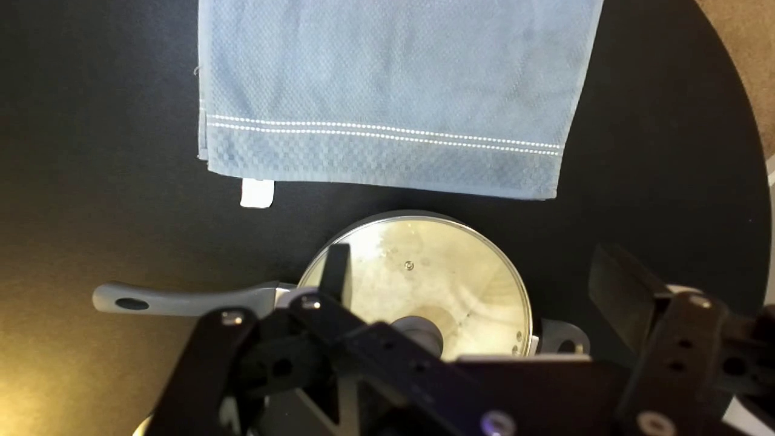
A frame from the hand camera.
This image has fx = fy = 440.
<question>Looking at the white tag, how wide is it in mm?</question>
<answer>38 mm</answer>
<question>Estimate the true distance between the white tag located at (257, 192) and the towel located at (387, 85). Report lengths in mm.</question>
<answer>197 mm</answer>
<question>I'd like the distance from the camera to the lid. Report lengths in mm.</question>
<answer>487 mm</answer>
